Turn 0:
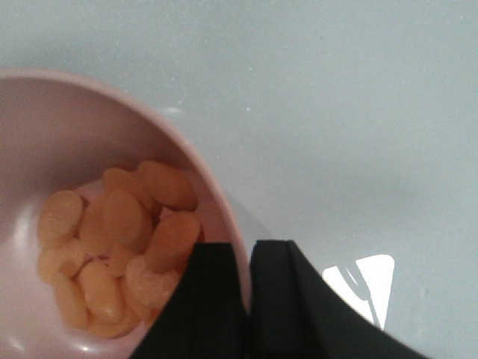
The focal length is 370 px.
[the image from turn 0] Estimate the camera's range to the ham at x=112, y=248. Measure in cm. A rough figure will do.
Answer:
Around 14 cm
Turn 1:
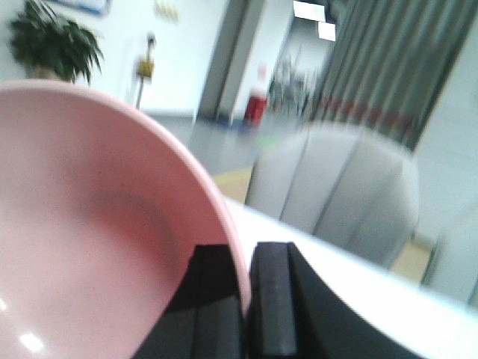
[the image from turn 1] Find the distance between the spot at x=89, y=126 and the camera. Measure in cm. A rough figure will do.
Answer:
Around 13 cm
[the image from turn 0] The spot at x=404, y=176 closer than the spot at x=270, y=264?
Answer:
No
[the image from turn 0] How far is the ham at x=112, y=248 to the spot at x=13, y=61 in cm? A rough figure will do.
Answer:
Around 10 cm
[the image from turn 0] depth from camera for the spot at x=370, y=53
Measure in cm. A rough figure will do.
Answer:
Around 15 cm
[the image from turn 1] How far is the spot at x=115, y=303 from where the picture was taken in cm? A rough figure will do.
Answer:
Around 15 cm
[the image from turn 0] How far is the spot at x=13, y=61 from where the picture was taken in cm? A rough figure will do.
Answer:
Around 16 cm
